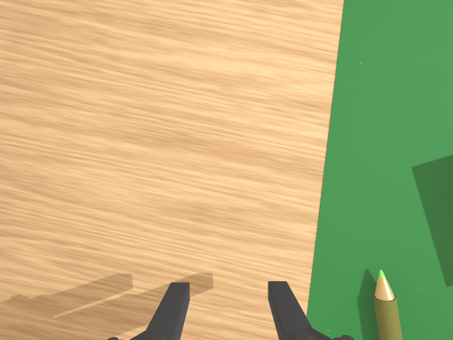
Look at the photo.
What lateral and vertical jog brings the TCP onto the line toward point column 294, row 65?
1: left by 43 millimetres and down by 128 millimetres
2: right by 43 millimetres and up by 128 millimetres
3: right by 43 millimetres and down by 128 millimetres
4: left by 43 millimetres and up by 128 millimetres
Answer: 2
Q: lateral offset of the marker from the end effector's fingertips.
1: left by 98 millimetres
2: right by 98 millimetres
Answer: 2
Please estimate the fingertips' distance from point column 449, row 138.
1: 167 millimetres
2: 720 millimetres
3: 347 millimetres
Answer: 1
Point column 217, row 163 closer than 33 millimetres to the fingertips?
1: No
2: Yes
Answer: 1
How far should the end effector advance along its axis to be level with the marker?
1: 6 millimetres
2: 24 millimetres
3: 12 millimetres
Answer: 2
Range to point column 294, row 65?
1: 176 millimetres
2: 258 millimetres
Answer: 1
